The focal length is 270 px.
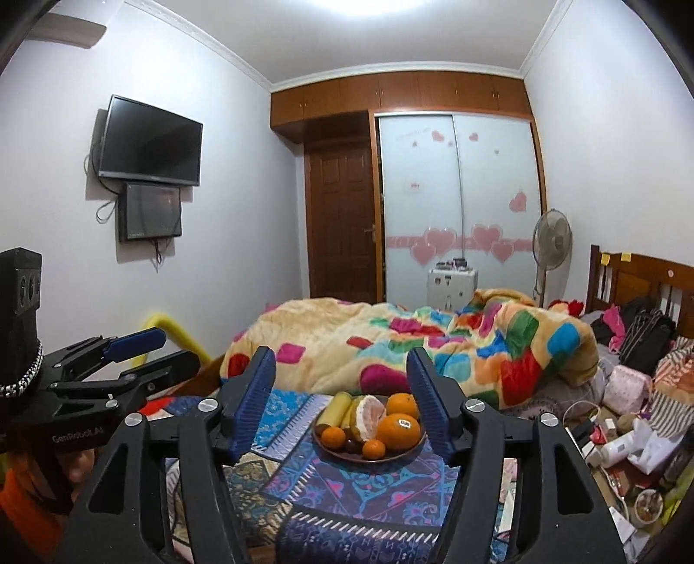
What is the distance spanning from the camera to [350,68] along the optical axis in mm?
1936

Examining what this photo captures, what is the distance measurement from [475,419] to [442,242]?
2.26 m

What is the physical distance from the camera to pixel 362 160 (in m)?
2.73

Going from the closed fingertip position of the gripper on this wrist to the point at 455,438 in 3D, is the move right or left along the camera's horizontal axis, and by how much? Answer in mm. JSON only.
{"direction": "right", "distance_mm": 32}

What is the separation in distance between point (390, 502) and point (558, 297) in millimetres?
2142

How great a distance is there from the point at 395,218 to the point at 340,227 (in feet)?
2.90

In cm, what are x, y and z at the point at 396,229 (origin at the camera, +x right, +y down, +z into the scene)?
(48.9, -49.4, 222.6)

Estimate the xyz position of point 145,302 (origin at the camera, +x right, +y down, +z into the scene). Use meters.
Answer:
(-1.035, 0.080, 1.161)

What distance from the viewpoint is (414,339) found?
941mm

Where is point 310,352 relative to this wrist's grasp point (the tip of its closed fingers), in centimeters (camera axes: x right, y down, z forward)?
(-9.3, 17.0, 70.5)

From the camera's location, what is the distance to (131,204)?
38.07 inches

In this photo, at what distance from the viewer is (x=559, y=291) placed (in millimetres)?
1572

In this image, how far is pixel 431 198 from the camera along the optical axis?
2.08 m

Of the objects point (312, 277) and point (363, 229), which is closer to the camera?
point (363, 229)

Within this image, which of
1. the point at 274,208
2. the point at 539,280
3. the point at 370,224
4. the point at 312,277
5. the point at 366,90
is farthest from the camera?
the point at 312,277

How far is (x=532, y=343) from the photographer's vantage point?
0.61 meters

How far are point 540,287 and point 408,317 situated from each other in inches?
54.37

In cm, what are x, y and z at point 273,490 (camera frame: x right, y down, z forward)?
(-9.1, 28.0, 28.4)

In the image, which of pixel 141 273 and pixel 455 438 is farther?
pixel 141 273

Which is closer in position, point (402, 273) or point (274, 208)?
point (402, 273)

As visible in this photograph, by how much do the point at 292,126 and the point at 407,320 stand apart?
2257mm

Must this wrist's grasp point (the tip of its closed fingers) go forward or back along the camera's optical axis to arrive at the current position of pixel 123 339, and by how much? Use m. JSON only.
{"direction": "forward", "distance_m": 0.027}

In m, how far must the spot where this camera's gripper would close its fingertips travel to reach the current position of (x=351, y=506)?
0.28

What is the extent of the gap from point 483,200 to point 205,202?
2152 millimetres

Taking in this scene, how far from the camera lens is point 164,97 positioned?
1052mm

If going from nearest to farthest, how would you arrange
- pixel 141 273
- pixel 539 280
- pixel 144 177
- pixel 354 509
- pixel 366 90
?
pixel 354 509, pixel 144 177, pixel 141 273, pixel 539 280, pixel 366 90

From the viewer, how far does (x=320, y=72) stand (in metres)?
2.01
